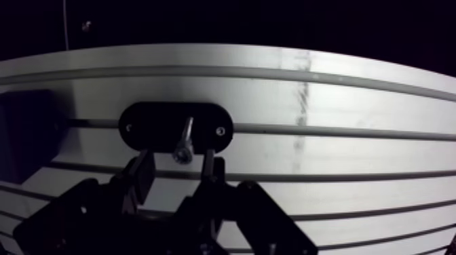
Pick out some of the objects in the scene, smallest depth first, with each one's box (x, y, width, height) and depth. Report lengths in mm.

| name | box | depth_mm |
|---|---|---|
| metal bolt | [173, 117, 20, 47] | 184 |
| black box | [0, 90, 67, 94] | 197 |
| metal bolt | [81, 20, 11, 13] | 206 |
| black oval plate | [119, 102, 114, 52] | 224 |
| metal bolt | [216, 127, 9, 9] | 224 |

